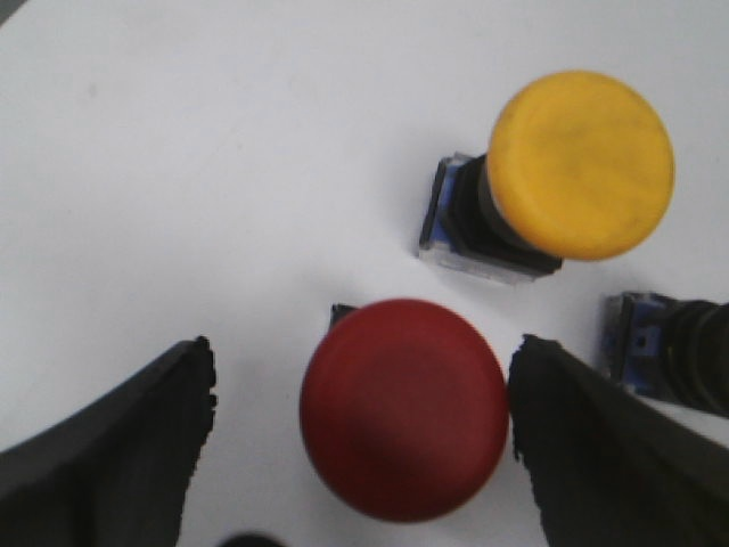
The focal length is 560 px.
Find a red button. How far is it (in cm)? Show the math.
Pixel: (406, 410)
Opposite edges: (403, 300), (403, 520)
Apparent span = 520 − 300 = 220 px
Actual span ≈ 3.8 cm
Depth = focal length × actual span / apparent span = 560 × 3.8 / 220 = 9.7 cm
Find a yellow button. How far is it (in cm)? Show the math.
Pixel: (581, 156)
Opposite edges: (580, 71), (580, 259)
Apparent span = 259 − 71 = 188 px
Actual span ≈ 3.9 cm
Depth = focal length × actual span / apparent span = 560 × 3.9 / 188 = 11.6 cm
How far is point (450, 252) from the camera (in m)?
0.16
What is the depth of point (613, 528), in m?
0.08
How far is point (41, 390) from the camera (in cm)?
16.4
